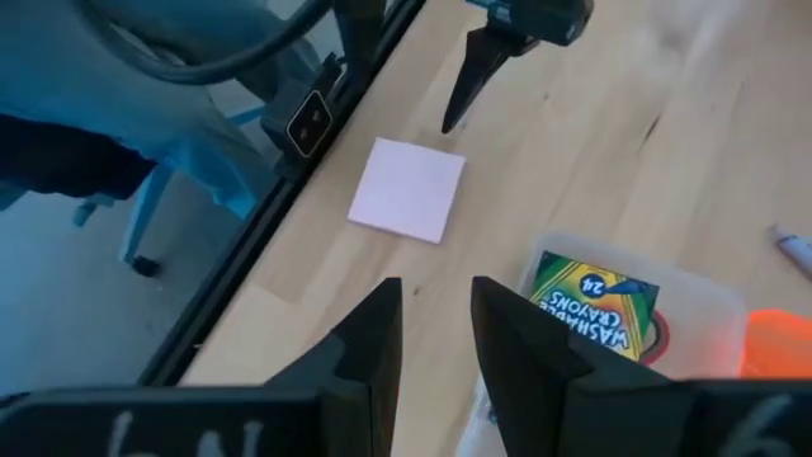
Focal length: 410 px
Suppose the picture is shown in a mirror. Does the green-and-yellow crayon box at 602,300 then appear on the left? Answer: yes
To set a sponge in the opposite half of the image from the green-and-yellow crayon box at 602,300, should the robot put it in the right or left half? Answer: left
